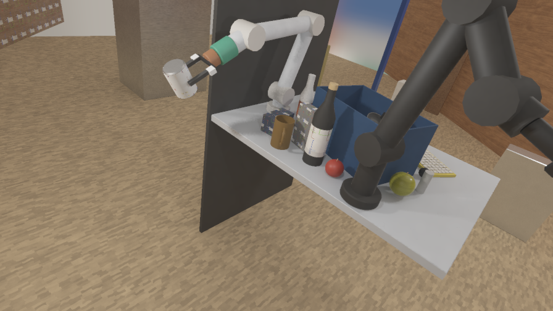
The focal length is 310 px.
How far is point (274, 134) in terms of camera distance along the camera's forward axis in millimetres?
1159

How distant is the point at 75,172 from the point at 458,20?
6.949 feet

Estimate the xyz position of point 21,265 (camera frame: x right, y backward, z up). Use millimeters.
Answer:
(-1127, -1355, -486)

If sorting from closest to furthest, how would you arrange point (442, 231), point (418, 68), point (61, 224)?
point (418, 68), point (442, 231), point (61, 224)

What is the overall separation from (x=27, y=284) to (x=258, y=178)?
1162mm

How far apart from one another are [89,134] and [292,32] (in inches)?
72.62

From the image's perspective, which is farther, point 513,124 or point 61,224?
point 61,224

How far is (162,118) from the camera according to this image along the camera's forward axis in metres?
2.700

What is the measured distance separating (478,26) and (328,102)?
47.1 centimetres

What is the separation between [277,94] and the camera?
4.573 ft

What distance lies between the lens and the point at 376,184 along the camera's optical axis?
942 millimetres

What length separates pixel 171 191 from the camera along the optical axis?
1931mm

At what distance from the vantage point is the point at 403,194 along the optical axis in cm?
102.7

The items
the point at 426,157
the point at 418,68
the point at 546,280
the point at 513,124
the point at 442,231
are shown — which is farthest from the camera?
the point at 546,280

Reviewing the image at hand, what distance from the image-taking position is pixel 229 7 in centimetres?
113.4

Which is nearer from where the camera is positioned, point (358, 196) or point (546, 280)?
point (358, 196)

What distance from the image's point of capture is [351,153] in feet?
3.589

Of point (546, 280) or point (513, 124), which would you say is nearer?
point (513, 124)

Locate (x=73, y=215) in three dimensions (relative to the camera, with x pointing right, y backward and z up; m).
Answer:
(-1.087, -1.639, -0.318)

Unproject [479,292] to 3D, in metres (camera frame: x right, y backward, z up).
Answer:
(1.121, -1.691, -0.754)

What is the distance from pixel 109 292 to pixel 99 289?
0.048 meters

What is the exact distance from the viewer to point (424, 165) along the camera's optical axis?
124.0cm

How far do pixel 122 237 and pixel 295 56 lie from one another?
1246 millimetres
